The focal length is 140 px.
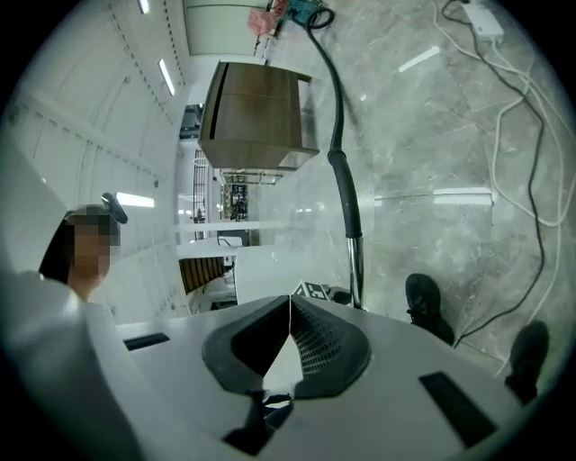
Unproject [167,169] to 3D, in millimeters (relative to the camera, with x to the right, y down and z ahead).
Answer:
(-3537, -1778, 3027)

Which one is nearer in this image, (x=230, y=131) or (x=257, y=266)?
(x=230, y=131)

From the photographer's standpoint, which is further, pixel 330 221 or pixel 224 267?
pixel 224 267

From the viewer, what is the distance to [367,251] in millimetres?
539

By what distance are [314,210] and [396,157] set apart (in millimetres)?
632

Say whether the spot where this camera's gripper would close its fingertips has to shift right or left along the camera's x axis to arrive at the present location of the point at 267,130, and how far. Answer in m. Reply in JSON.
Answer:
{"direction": "left", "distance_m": 0.122}

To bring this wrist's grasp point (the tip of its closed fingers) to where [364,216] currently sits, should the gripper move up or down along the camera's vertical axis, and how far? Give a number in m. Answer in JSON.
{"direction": "up", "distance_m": 0.113}

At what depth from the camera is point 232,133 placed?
65.9 centimetres

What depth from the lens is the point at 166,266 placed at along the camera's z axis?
2955 mm

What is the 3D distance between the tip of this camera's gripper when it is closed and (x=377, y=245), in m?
0.525

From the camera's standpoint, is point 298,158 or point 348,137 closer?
point 348,137

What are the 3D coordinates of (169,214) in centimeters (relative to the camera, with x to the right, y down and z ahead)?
(-353.3, -46.4, 329.0)

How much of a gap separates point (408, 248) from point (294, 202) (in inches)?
42.06

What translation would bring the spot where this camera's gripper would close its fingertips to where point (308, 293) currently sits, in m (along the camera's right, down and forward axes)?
(0.050, 0.086, 0.178)

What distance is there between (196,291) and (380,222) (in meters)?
6.012

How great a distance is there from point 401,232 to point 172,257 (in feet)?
16.057

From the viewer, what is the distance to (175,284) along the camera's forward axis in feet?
10.796

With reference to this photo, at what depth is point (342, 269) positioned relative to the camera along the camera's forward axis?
2.295 feet

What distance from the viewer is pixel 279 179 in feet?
5.903

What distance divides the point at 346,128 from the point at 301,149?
1.029ft

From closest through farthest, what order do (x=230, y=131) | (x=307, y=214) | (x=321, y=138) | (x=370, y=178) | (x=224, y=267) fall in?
1. (x=370, y=178)
2. (x=230, y=131)
3. (x=321, y=138)
4. (x=307, y=214)
5. (x=224, y=267)

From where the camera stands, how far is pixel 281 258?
3.510ft

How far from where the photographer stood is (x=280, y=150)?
82.0 centimetres

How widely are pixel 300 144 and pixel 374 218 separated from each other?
0.654 meters

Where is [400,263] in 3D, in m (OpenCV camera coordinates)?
(0.390, 0.116, 0.393)

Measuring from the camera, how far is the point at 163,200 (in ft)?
9.710

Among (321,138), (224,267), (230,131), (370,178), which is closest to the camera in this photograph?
(370,178)
